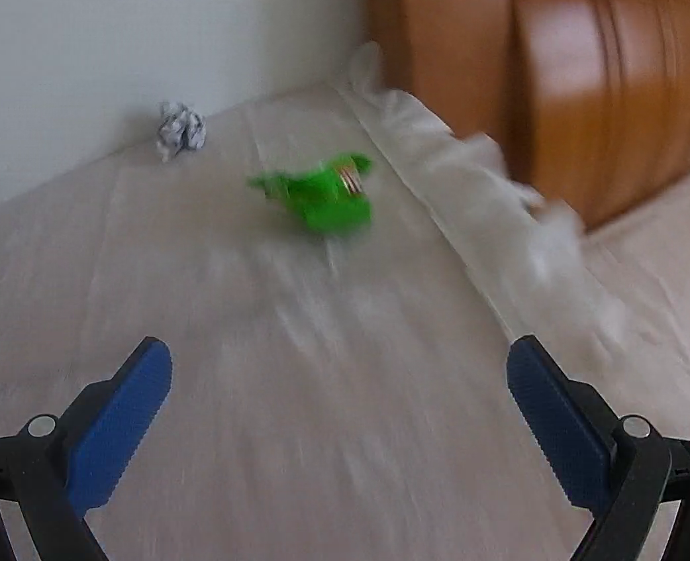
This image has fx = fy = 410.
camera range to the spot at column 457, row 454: 20.8 cm
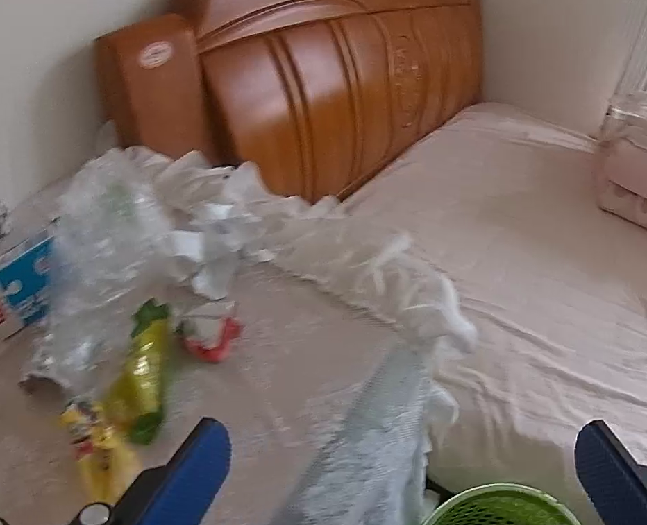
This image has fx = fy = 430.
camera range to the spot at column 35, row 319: 35.0 cm
